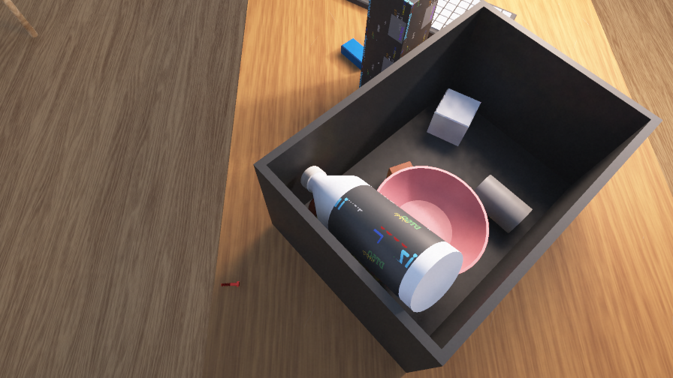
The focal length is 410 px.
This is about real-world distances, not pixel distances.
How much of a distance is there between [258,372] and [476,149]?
44.5cm

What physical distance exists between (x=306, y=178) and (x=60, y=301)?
1.178 meters

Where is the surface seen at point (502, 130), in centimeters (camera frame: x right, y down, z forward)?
(26.5, -9.3, 64.8)

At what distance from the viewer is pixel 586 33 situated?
0.756m

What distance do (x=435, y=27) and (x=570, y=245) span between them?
0.430 meters

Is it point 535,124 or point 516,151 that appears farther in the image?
point 516,151

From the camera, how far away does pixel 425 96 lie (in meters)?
0.623

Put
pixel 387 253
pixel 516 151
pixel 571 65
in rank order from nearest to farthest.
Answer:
pixel 387 253 → pixel 571 65 → pixel 516 151

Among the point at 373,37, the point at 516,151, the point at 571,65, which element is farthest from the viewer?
the point at 516,151

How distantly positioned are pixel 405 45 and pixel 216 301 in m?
0.419

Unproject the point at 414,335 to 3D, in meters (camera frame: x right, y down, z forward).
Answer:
(0.067, 0.127, 0.351)

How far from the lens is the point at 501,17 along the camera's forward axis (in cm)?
52.6

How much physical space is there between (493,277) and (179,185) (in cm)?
122.5

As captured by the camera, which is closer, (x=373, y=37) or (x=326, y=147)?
(x=326, y=147)

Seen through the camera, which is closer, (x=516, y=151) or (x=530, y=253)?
(x=530, y=253)

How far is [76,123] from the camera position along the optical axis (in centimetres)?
154.1

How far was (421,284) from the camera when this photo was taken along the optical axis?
35.0cm

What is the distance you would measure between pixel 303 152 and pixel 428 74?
0.751 ft

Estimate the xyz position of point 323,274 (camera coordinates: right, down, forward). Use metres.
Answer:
(-0.016, 0.107, 0.508)

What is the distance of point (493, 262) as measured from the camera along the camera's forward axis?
0.554m

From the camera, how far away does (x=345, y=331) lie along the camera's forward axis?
513 mm

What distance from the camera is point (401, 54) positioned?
0.555m

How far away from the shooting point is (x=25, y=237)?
1340 millimetres
